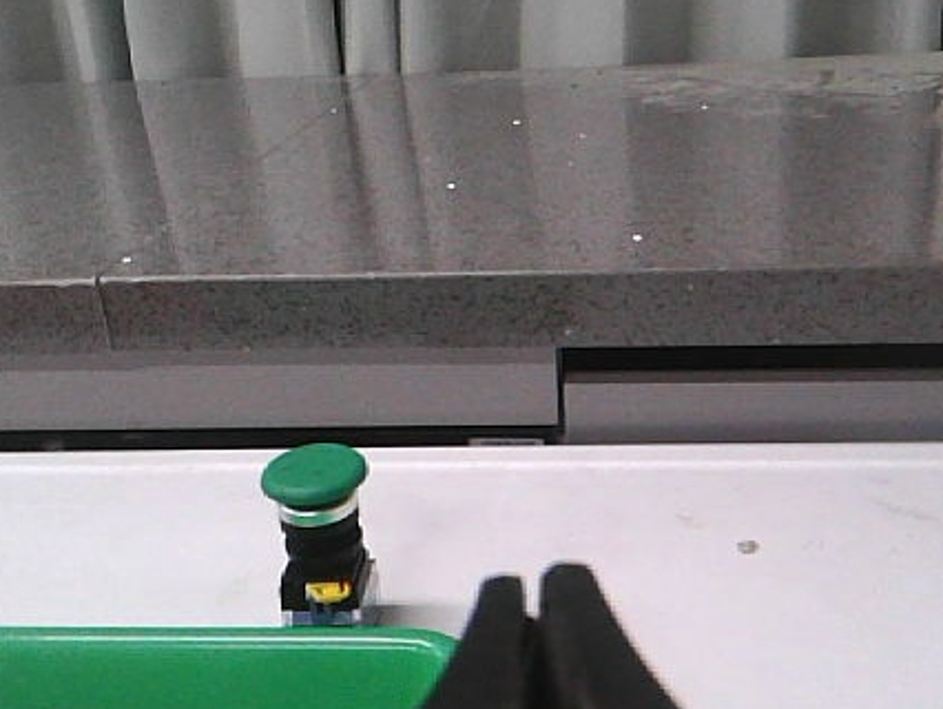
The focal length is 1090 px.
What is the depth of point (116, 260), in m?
0.566
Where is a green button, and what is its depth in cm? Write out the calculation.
Pixel: (315, 475)
Opposite edges: (262, 476), (366, 476)
Apparent size = 366 − 262 = 104 px
Physical size ≈ 3.7 cm
Depth = focal length × physical size ÷ apparent size = 1090 × 3.7 ÷ 104 = 38.8 cm
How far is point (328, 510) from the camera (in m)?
0.392
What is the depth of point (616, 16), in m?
0.958
